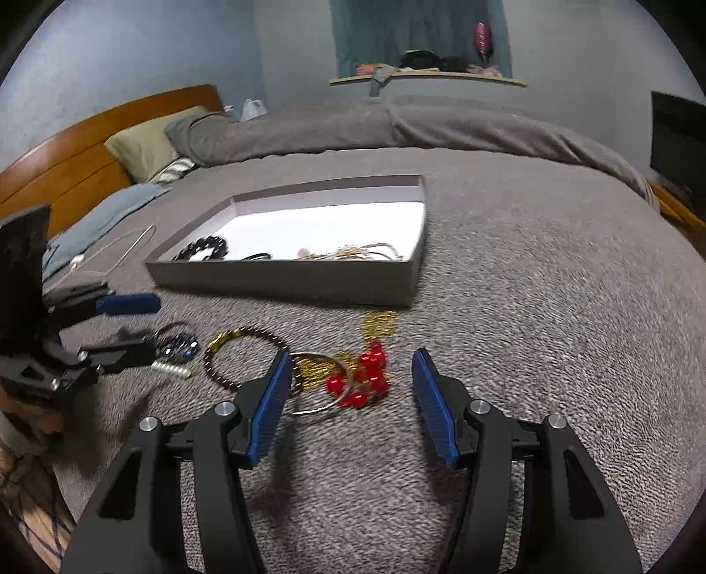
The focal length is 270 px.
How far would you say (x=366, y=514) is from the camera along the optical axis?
89 millimetres

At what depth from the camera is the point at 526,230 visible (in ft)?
0.767

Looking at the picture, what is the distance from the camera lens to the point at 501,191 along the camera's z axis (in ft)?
1.072

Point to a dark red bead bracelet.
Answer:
(247, 353)

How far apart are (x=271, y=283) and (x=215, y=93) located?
6.828 ft

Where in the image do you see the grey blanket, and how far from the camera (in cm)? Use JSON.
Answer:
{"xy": [530, 309], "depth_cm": 15.0}

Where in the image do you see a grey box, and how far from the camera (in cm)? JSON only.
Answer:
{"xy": [283, 283], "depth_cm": 19.4}

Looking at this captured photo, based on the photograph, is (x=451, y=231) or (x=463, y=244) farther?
(x=451, y=231)

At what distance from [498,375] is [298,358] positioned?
0.114 meters

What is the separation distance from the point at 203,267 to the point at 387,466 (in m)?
0.205

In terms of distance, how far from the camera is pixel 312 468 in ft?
0.350

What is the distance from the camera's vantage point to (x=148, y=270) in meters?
0.248

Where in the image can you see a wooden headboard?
[66,146]

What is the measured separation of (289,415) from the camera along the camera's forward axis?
0.127m

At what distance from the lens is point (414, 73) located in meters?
1.622

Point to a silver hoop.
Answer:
[318,409]

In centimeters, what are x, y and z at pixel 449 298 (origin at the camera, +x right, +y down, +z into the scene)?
(6.7, 0.6, 17.6)

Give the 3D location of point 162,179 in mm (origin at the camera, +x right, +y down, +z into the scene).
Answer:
(-850, -495, 939)

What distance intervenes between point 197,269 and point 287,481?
18.8cm

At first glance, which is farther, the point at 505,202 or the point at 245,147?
the point at 245,147

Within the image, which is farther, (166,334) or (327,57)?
(327,57)

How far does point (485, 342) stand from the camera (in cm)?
13.9

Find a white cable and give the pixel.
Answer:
[115, 252]
